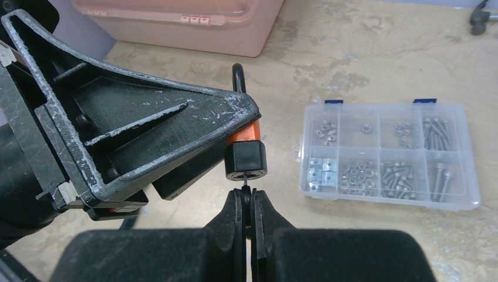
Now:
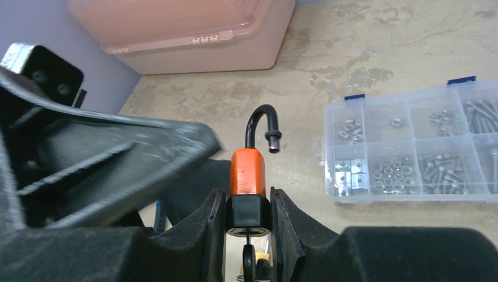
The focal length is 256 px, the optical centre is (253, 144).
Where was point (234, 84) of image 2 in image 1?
[218, 67]
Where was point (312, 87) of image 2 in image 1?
[295, 83]
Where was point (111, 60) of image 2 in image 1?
[84, 20]
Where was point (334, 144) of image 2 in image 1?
[311, 143]
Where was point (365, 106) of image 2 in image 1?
[342, 111]
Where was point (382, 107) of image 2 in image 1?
[356, 115]
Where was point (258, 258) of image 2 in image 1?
hidden
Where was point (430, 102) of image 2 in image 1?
[397, 116]
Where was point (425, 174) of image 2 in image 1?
[383, 178]
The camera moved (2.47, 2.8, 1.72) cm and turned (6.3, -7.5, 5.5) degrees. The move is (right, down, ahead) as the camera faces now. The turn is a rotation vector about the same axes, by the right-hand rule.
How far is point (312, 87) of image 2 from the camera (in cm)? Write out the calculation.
In image 1: (295, 83)
Lens distortion: small
Without the rotation = (295, 83) rotated by (-6.3, 7.5, -5.5) degrees = (324, 105)
Parallax in y = 105 − 87 = 18 px
Pixels from centre = 105 − 144 = -39 px
Depth = (focal length × move down − pixels from centre × move ahead) / parallax = (256 × 2.8 − (-39) × 1.72) / 18 = (716.8 − (-67.08)) / 18 = 783.88 / 18 = 43.5 cm
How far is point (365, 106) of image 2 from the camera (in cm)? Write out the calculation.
In image 1: (342, 111)
Lens distortion: small
Without the rotation = (342, 111) rotated by (-6.3, 7.5, -5.5) degrees = (378, 128)
Parallax in y = 128 − 106 = 22 px
Pixels from centre = 128 − 144 = -16 px
Depth = (focal length × move down − pixels from centre × move ahead) / parallax = (256 × 2.8 − (-16) × 1.72) / 22 = (716.8 − (-27.52)) / 22 = 744.32 / 22 = 33.8 cm
